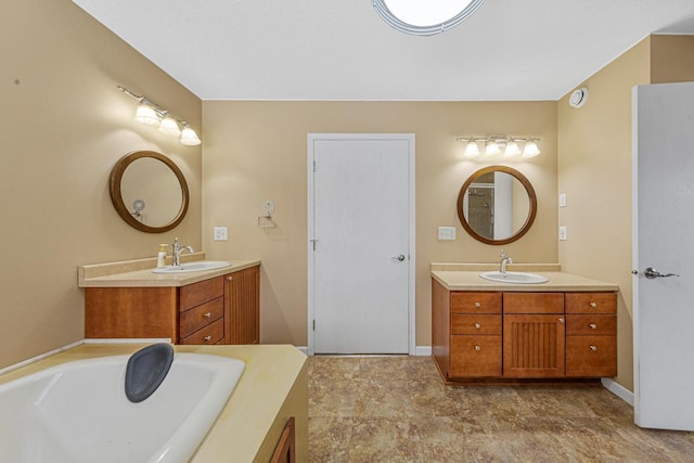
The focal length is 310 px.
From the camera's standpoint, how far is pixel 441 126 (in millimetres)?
2803

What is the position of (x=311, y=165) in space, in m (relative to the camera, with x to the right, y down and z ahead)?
(-0.32, -0.60, 2.82)

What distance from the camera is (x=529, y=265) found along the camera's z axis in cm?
276

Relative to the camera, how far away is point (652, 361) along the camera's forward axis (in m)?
1.72

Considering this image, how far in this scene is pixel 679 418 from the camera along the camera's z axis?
1.73 metres

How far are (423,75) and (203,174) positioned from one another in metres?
2.06

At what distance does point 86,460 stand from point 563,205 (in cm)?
339

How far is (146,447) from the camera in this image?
1.01 m

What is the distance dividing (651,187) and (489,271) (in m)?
1.27

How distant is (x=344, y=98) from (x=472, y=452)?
2707 millimetres

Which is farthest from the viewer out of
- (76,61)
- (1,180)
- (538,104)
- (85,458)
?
(538,104)

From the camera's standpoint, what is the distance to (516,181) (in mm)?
2793

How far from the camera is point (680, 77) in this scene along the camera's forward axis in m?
1.89

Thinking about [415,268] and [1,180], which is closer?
[1,180]

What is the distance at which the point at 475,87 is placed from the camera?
99.9 inches

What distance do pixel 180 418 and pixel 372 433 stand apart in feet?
3.74

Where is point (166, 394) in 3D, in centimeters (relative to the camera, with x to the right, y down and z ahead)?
(-63, 57, 107)

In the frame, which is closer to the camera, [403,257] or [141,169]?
[141,169]

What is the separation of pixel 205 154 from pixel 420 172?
197 cm

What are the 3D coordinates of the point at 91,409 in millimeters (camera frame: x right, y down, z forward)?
(-907, 632, 1099)

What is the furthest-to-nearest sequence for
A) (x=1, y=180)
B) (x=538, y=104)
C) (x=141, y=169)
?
1. (x=538, y=104)
2. (x=141, y=169)
3. (x=1, y=180)

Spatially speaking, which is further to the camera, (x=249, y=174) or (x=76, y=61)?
(x=249, y=174)

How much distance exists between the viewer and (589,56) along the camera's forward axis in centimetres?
212
